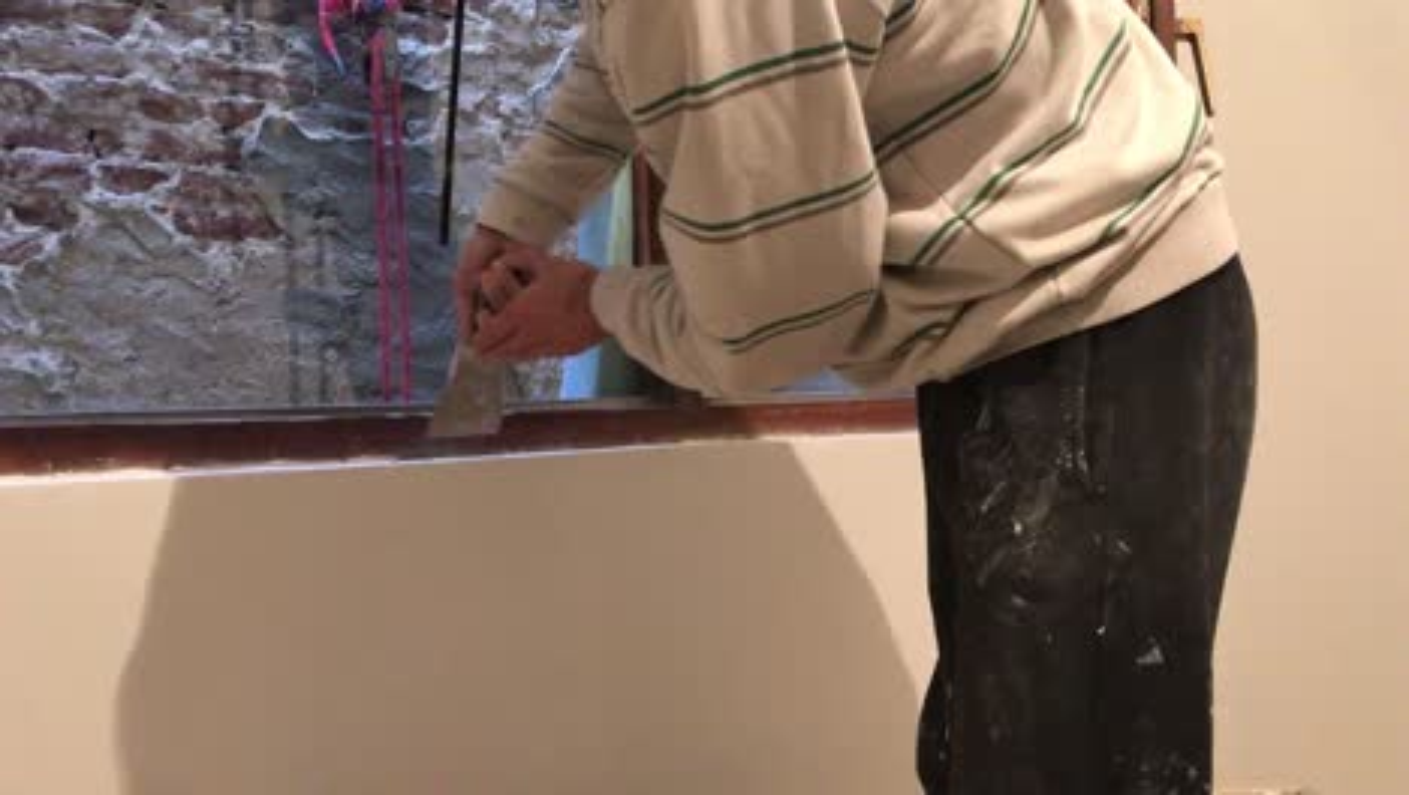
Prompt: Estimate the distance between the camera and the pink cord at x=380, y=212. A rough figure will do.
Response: 3.1 m.

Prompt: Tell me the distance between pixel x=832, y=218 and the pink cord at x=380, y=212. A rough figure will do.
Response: 1.7 m.

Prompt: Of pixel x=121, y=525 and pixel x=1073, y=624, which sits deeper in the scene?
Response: Pixel x=121, y=525.

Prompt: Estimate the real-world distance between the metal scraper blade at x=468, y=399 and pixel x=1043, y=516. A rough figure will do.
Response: 0.7 m.

